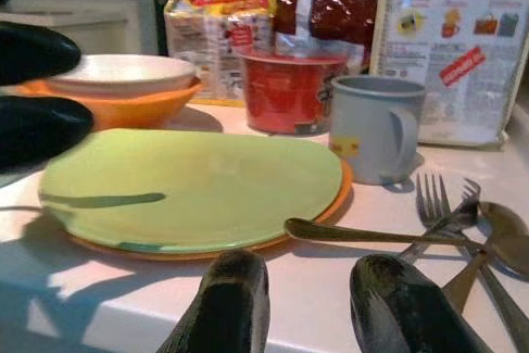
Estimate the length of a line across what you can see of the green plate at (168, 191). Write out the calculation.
Actual span ≈ 20.1 cm
Endpoints: (41, 185), (332, 200)
Span in the image = sqrt((332 - 41)^2 + (200 - 185)^2) = 291 px
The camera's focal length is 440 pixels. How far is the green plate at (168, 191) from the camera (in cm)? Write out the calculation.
Depth = focal length * actual span / span in the image = 440 * 20.1 / 291 = 30.4 cm
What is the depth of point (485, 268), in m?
0.259
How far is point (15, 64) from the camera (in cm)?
20.2
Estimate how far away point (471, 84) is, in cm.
44.8
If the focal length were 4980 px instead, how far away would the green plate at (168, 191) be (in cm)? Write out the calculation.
Depth = focal length * actual span / span in the image = 4980 * 20.1 / 291 = 344.0 cm
